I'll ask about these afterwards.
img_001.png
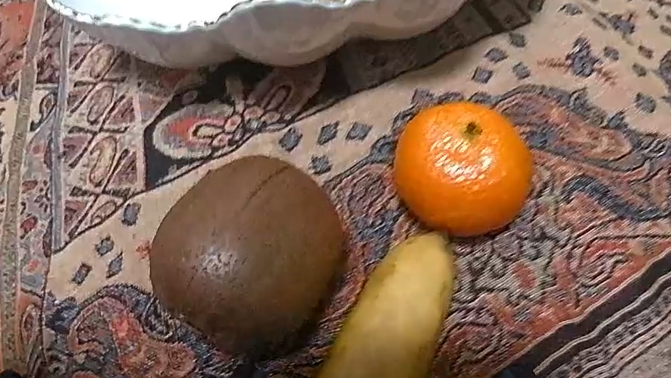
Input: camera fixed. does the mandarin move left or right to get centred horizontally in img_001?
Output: Left
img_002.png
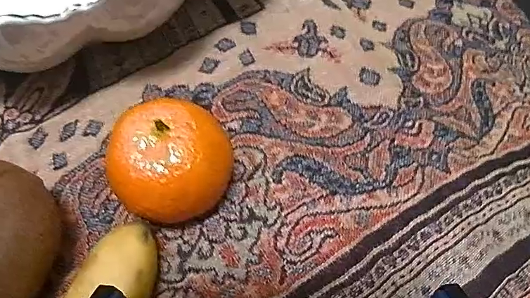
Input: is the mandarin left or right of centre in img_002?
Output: Left
